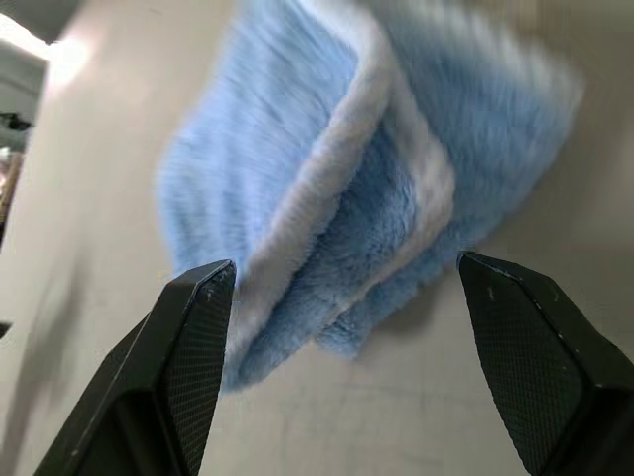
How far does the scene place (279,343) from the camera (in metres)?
0.115

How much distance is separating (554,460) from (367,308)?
0.204 ft

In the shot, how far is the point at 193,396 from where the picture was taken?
70 millimetres

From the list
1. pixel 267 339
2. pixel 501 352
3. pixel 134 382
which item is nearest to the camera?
pixel 134 382

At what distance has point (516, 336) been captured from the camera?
75 mm

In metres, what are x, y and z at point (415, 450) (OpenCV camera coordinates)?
(0.030, 0.062, 0.113)

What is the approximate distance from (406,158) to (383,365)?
0.065 m

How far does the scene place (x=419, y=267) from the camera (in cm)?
10.8

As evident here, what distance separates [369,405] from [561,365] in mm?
72

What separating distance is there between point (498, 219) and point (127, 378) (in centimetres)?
9.1

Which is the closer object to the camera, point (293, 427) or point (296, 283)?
point (296, 283)

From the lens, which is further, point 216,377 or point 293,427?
point 293,427

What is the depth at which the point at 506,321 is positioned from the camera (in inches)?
3.09

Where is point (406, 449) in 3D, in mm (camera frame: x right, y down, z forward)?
(28, 63, 115)

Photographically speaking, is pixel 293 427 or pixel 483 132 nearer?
pixel 483 132

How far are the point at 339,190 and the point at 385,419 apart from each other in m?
0.075

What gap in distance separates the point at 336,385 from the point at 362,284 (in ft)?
0.148

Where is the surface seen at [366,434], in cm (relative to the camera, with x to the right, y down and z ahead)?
(1.7, 6.3, 12.5)

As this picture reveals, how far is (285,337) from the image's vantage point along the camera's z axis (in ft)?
0.374

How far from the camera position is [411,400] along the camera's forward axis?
4.54 inches

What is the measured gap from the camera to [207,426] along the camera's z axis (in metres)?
0.080

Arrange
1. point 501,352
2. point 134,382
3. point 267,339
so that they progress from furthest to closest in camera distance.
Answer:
point 267,339, point 501,352, point 134,382

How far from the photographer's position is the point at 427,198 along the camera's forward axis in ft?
0.302
